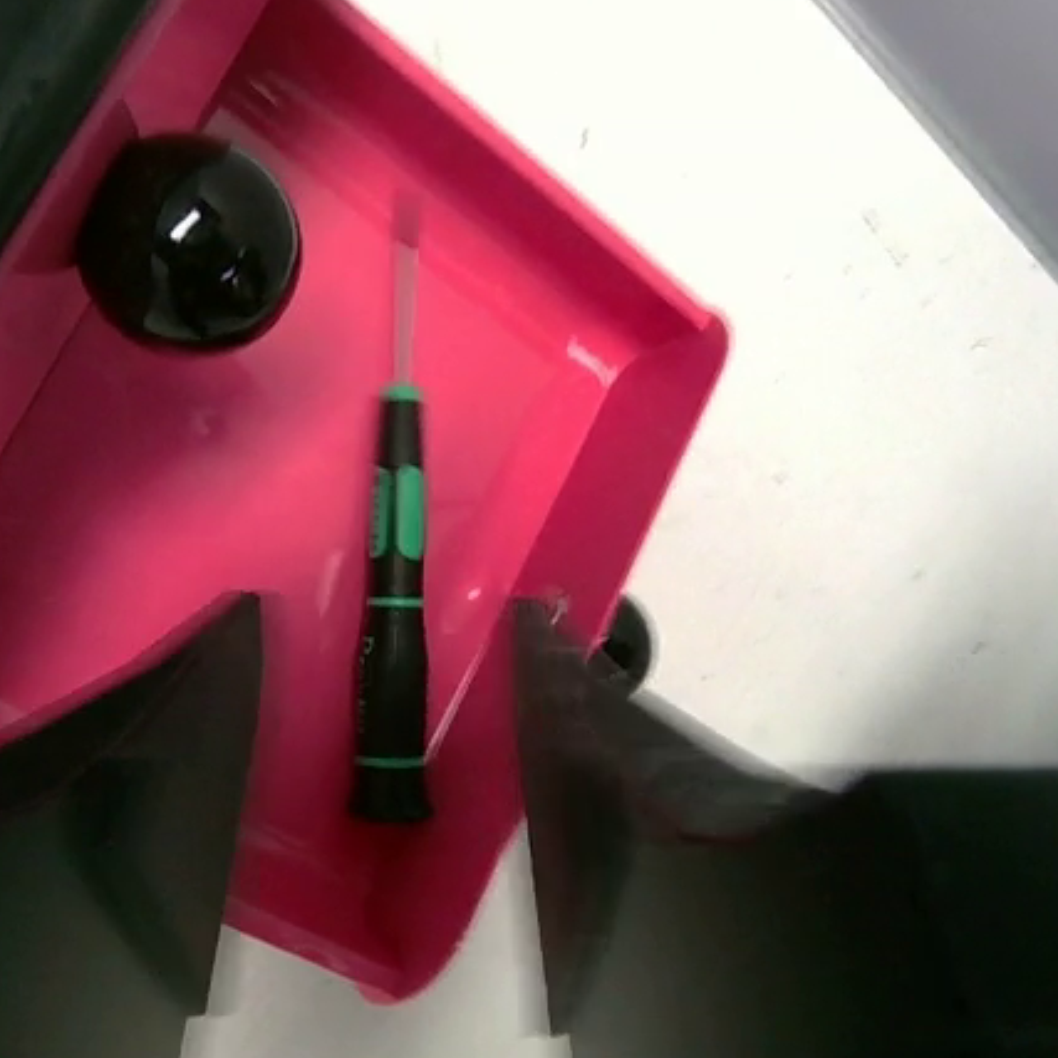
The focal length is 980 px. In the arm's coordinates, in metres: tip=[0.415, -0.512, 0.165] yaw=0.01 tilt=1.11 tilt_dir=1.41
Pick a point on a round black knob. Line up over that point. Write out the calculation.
Round black knob: pixel (187, 249)
Where the gripper would land: (293, 641)
Gap right in the picture ≈ -0.035 m
Gap up in the picture ≈ 0.045 m
Picture right, in the arm's axes = (cos(yaw), sin(yaw)) = (cos(0.01), sin(0.01)) = (1.000, 0.010)
Picture up, in the arm's axes = (-sin(yaw), cos(yaw)) = (-0.010, 1.000)
Move = gap right × picture right + gap up × picture up = -0.035 × (1.000, 0.010) + 0.045 × (-0.010, 1.000) = (-0.035, 0.045) m
New position = tip + move = (0.415, -0.512) + (-0.035, 0.045) = (0.380, -0.467) m
Length of the move = √((-0.035)² + 0.045²) = 0.057 m
Lined up already (within 0.02 m)? 0.057 ≥ 0.02, so no
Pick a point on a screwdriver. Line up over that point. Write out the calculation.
Screwdriver: pixel (392, 662)
Where the gripper would land: (293, 641)
Gap right in the picture ≈ 0.021 m
Gap up in the picture ≈ -0.004 m
Picture right, in the arm's axes = (cos(yaw), sin(yaw)) = (cos(0.01), sin(0.01)) = (1.000, 0.010)
Picture up, in the arm's axes = (-sin(yaw), cos(yaw)) = (-0.010, 1.000)
Move = gap right × picture right + gap up × picture up = 0.021 × (1.000, 0.010) + (-0.004) × (-0.010, 1.000) = (0.021, -0.004) m
New position = tip + move = (0.415, -0.512) + (0.021, -0.004) = (0.436, -0.516) m
Length of the move = √(0.021² + (-0.004)²) = 0.021 m
Lined up already (within 0.02 m)? 0.021 ≥ 0.02, so no
